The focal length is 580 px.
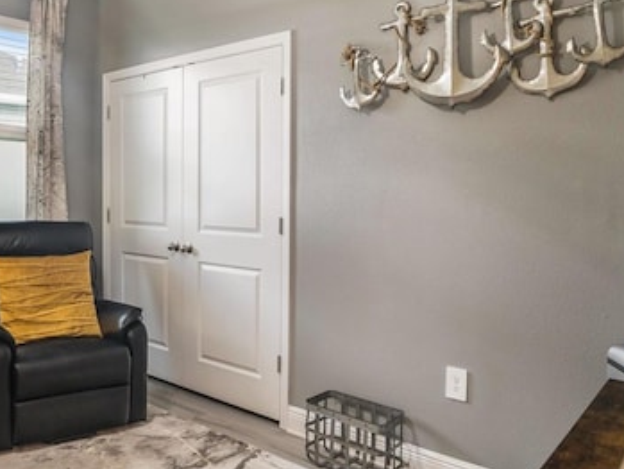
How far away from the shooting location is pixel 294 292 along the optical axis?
10.3 feet

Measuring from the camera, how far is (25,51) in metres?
3.59

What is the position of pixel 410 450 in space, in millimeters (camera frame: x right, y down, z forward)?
(416, 956, 2786)

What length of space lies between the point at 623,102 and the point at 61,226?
2.81 m

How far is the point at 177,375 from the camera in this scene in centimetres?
370

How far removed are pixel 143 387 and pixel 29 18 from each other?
2498 mm

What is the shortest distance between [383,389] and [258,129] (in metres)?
1.47

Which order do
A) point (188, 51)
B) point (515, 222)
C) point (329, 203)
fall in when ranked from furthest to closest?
point (188, 51)
point (329, 203)
point (515, 222)

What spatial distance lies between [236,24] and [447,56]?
4.28 feet

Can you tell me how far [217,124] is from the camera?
3369 millimetres

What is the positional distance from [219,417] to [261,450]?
48cm

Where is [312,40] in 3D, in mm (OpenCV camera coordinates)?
(-8, -996, 2971)

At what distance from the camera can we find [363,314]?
290cm

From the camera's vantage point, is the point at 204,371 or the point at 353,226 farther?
the point at 204,371

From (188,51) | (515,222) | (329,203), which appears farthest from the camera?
(188,51)

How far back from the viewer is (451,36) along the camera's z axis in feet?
8.31

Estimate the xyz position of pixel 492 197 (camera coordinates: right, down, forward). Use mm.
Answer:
(715, -157, 2535)

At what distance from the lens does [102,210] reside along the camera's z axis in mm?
4039

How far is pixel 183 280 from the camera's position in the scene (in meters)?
3.63

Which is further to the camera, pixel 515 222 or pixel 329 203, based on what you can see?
pixel 329 203

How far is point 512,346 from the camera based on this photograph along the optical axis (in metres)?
2.53

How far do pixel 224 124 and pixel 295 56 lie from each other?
0.60m

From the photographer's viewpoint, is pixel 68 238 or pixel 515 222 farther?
pixel 68 238
